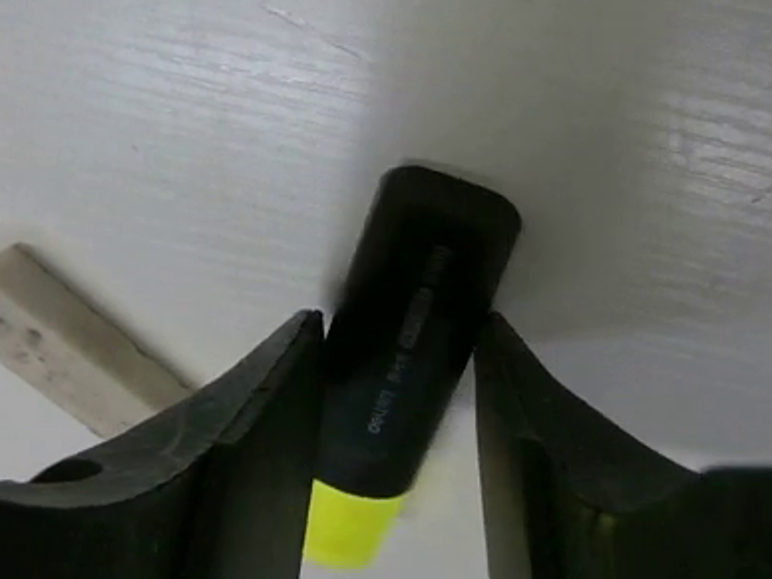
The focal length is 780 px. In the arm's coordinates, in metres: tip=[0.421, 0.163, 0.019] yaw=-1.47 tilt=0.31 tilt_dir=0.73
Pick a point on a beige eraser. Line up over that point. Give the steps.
Beige eraser: pixel (16, 309)
Going straight down, the gripper lands at: (398, 329)
Gap right in the picture ≈ -0.076 m
Gap up in the picture ≈ 0.000 m
Picture right, in the arm's axes = (cos(yaw), sin(yaw)) = (cos(-1.47), sin(-1.47)) = (0.101, -0.995)
Picture up, in the arm's axes = (-sin(yaw), cos(yaw)) = (0.995, 0.101)
Move = gap right × picture right + gap up × picture up = -0.076 × (0.101, -0.995) + 0.000 × (0.995, 0.101) = (-0.008, 0.076) m
Goal = tip + move = (0.421, 0.163) + (-0.008, 0.076) = (0.413, 0.239) m
Length of the move = √((-0.008)² + 0.076²) = 0.076 m
Lined up already (within 0.02 m)? 0.076 ≥ 0.02, so no
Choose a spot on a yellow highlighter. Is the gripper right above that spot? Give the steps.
Yellow highlighter: pixel (440, 233)
Going straight down, the gripper lands at: (398, 329)
Gap right in the picture ≈ 0.008 m
Gap up in the picture ≈ 0.027 m
Picture right, in the arm's axes = (cos(yaw), sin(yaw)) = (cos(-1.47), sin(-1.47)) = (0.101, -0.995)
Picture up, in the arm's axes = (-sin(yaw), cos(yaw)) = (0.995, 0.101)
Move = gap right × picture right + gap up × picture up = 0.008 × (0.101, -0.995) + 0.027 × (0.995, 0.101) = (0.028, -0.005) m
Goal = tip + move = (0.421, 0.163) + (0.028, -0.005) = (0.449, 0.158) m
Length of the move = √(0.028² + (-0.005)²) = 0.028 m
Lined up (within 0.02 m)? 0.028 ≥ 0.02, so no
